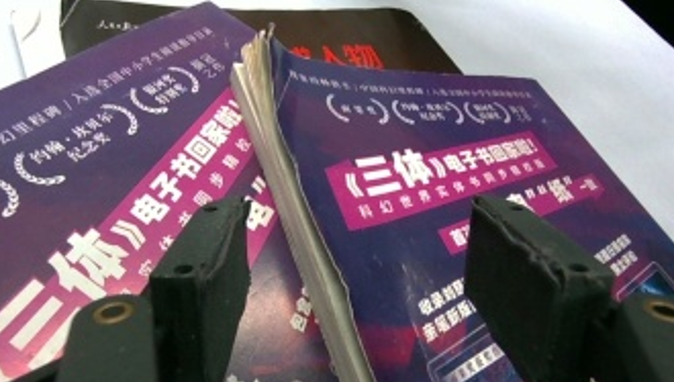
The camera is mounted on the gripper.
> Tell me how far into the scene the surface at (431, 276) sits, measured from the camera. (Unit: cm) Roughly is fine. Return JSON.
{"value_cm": 14}
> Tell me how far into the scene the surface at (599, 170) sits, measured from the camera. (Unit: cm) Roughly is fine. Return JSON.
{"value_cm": 22}
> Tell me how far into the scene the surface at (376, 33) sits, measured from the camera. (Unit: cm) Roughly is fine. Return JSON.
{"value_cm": 25}
